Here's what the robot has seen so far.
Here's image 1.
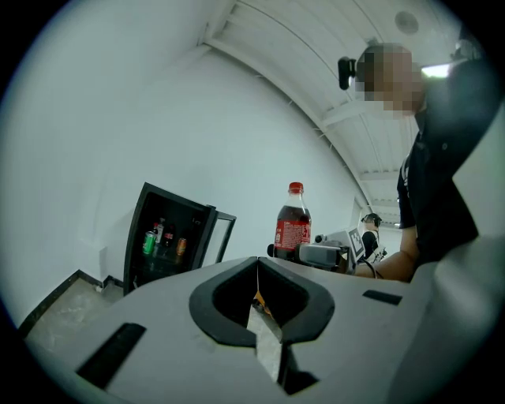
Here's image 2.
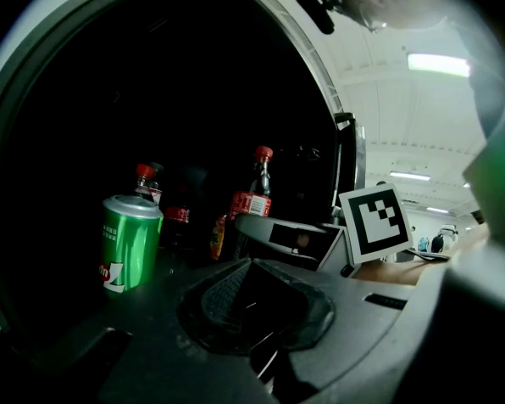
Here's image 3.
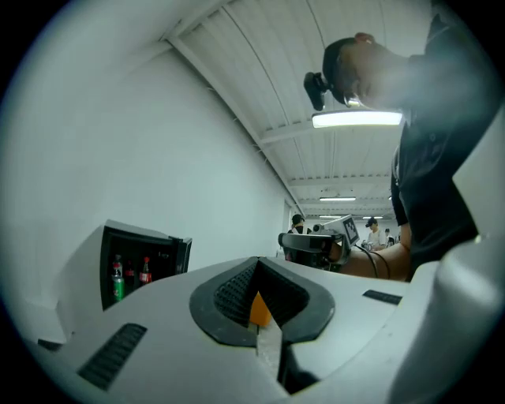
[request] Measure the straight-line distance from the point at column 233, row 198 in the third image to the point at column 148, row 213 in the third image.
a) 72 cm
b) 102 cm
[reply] b)
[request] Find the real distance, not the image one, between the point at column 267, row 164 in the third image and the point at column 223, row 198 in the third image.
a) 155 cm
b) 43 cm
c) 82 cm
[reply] a)
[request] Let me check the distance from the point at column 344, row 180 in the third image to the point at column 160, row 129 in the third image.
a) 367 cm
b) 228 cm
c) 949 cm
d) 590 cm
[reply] a)
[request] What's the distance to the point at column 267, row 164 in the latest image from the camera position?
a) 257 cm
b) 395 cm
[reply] a)
